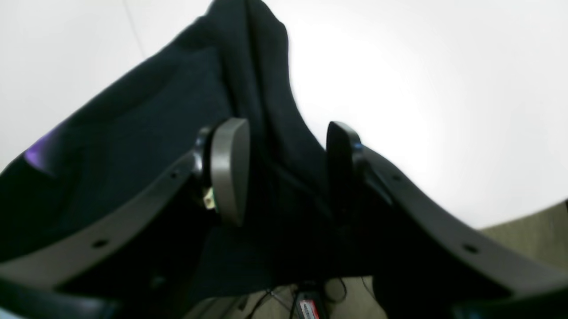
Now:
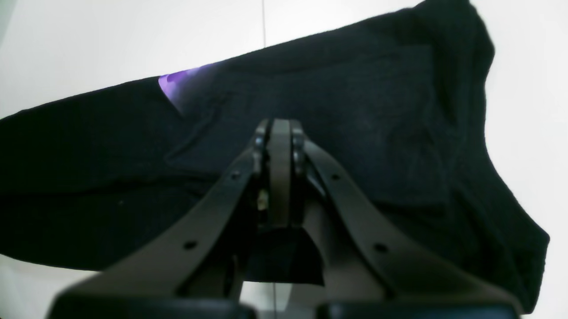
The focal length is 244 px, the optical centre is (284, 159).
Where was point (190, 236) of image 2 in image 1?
on the gripper
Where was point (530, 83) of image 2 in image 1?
out of view
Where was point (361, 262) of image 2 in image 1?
on the gripper
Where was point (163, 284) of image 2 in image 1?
on the gripper
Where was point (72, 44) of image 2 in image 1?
out of view
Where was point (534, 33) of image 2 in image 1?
out of view
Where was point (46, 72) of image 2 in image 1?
out of view
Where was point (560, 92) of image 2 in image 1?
out of view
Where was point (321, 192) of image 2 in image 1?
on the gripper
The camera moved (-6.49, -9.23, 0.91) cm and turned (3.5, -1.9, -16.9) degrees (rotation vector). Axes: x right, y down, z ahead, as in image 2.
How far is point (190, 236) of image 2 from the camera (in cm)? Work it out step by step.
Match in image 1: it moves with the camera, so can't triangulate
Depth by eye ≈ 6.0 cm
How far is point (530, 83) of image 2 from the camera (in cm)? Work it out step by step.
Match in image 1: out of view, so can't triangulate
Depth by eye ≈ 16.5 cm
